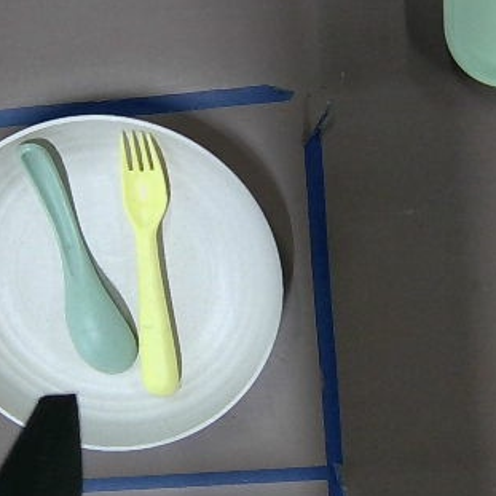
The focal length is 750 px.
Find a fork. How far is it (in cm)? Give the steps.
Pixel: (145, 181)
Edge pixels: (141, 133), (161, 394)
Size in pixels = sqrt((161 - 141)**2 + (394 - 133)**2) = 262 px
Actual size ~ 15.9 cm
Depth = focal length * actual size / size in pixels = 750 * 15.9 / 262 = 45.5 cm
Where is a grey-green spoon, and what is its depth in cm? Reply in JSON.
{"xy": [102, 334], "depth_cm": 44.3}
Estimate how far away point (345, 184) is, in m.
0.42
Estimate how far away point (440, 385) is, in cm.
44.9
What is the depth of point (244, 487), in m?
0.48
